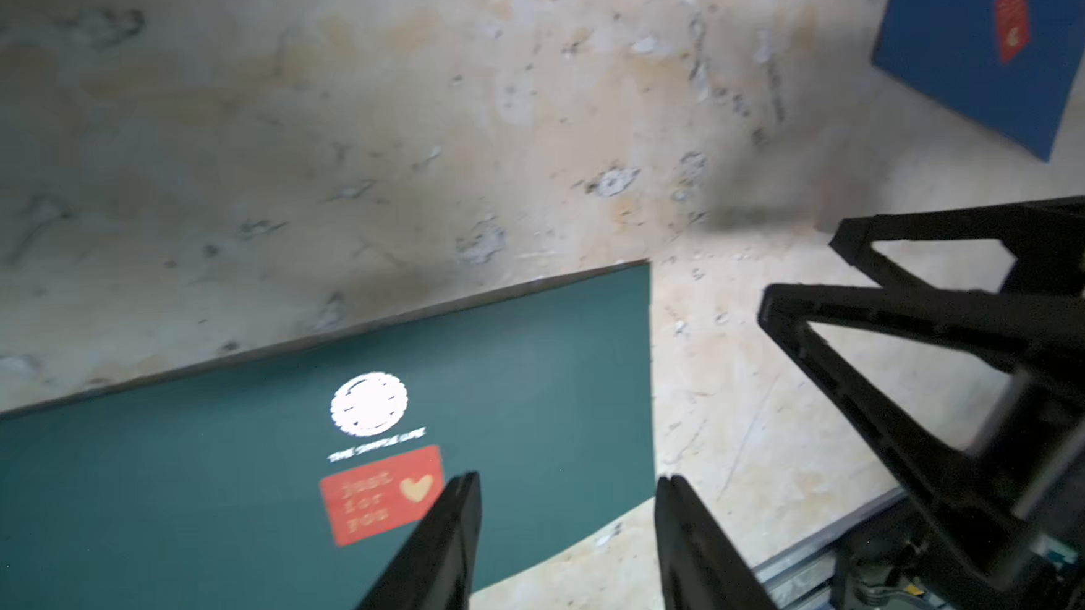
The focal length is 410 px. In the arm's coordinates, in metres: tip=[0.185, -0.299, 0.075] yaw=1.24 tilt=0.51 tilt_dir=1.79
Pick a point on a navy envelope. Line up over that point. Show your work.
Navy envelope: at (990, 17)
Going straight down, the gripper lands at: (499, 372)
Gap right in the picture ≈ 0.292 m
Gap up in the picture ≈ 0.147 m
Picture right, in the arm's axes = (cos(yaw), sin(yaw)) = (cos(1.24), sin(1.24)) = (0.325, 0.946)
Picture up, in the arm's axes = (-sin(yaw), cos(yaw)) = (-0.946, 0.325)
Move = gap right * picture right + gap up * picture up = 0.292 * (0.325, 0.946) + 0.147 * (-0.946, 0.325) = (-0.044, 0.324) m
Goal = tip + move = (0.185, -0.299) + (-0.044, 0.324) = (0.141, 0.025) m
Length of the move = sqrt((-0.044)^2 + 0.324^2) = 0.327 m
Already lined up (within 0.02 m)? 0.327 >= 0.02, so no
